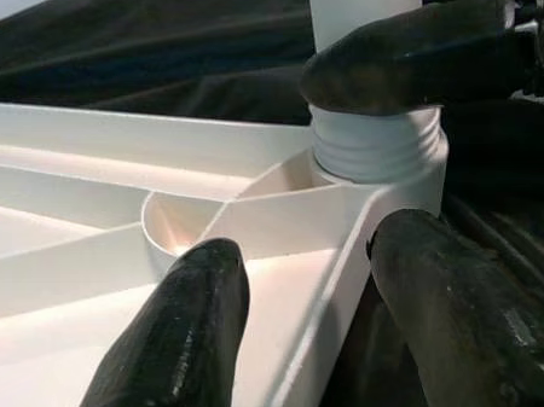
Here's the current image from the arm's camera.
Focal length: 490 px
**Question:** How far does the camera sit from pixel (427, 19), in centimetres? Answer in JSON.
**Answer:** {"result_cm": 12.4}

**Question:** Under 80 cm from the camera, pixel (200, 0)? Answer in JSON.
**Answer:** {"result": true}

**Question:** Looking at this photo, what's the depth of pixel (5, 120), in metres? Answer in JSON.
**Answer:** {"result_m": 0.280}

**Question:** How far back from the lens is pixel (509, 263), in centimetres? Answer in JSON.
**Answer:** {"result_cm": 16.4}

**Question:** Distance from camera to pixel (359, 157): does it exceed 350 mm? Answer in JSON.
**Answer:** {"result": false}

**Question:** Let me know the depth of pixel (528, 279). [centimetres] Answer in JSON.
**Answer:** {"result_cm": 15.8}

